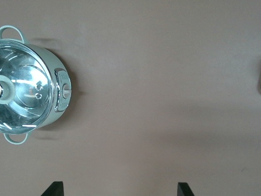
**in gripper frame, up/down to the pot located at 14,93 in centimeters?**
up 10.1 cm

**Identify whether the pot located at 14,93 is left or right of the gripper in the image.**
left

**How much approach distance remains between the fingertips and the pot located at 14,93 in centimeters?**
approximately 31.1 cm

